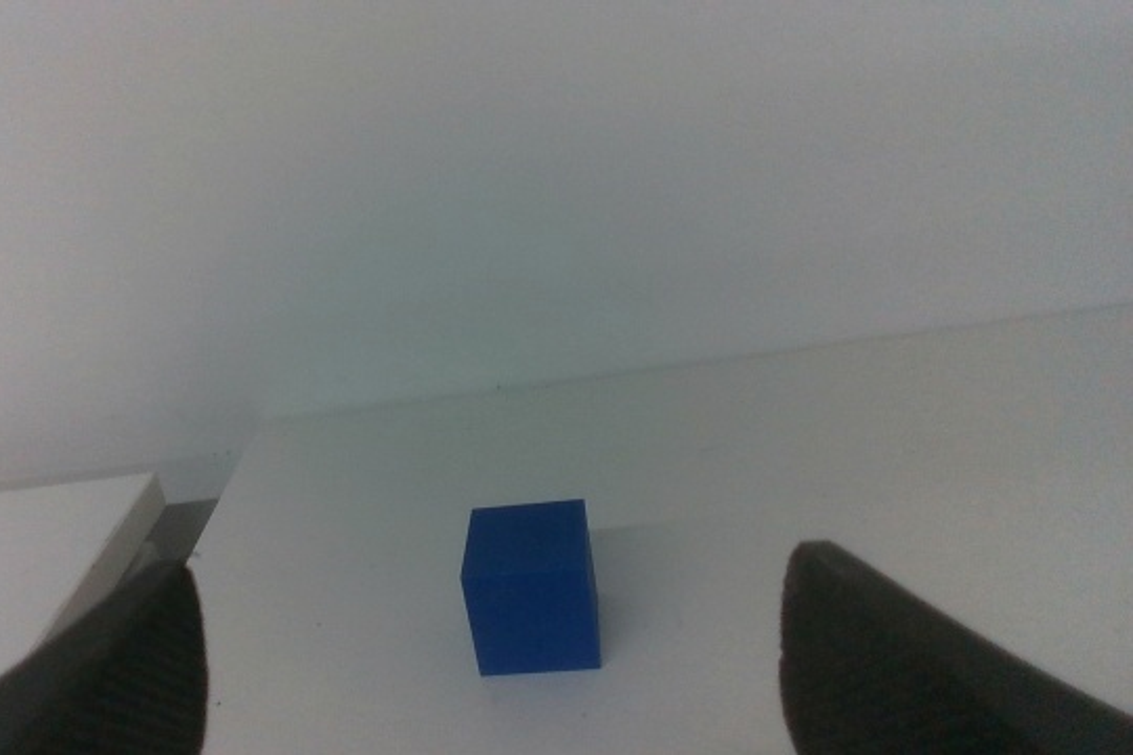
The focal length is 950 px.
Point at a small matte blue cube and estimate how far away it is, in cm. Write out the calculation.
Pixel: (529, 584)
Edges: (522, 506), (536, 672)
Span in the image = √((536 − 522)² + (672 − 506)²) = 167 px
Physical span ≈ 6.8 cm
Depth = focal length × physical span / span in the image = 950 × 6.8 / 167 = 38.7 cm
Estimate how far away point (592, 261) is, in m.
0.61
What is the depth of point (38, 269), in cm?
62.6
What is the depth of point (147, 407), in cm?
66.9
